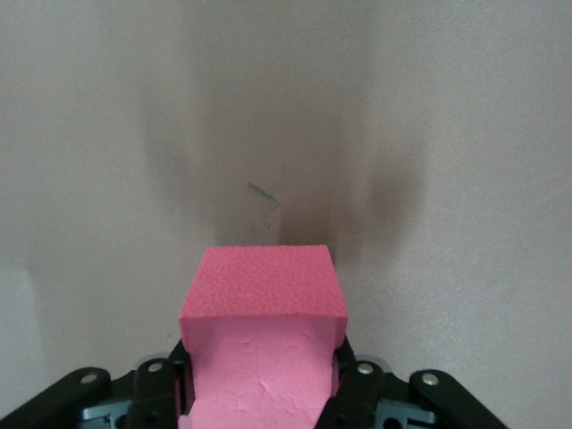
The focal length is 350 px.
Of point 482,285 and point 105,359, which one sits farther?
point 105,359

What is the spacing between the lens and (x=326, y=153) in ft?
0.567

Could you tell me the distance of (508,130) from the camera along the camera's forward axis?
5.93 inches

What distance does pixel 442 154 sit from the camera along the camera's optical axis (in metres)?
0.160

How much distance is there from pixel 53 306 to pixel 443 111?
0.281 meters

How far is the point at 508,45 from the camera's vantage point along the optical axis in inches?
5.62

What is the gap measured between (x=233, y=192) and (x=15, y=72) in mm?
154

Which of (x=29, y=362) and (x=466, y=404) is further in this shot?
(x=29, y=362)

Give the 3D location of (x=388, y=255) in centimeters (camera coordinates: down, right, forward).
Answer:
(1.9, 5.1, 17.8)

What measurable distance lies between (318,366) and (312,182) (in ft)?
0.294

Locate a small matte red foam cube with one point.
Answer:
(263, 344)

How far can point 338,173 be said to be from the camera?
0.174m

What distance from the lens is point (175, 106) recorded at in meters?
0.187

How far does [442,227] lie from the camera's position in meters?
0.168

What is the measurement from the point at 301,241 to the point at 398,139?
71 millimetres

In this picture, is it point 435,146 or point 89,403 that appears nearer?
point 89,403

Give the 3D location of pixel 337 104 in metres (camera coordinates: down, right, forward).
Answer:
(-0.055, 0.023, 0.166)

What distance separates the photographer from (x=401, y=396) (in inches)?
4.23
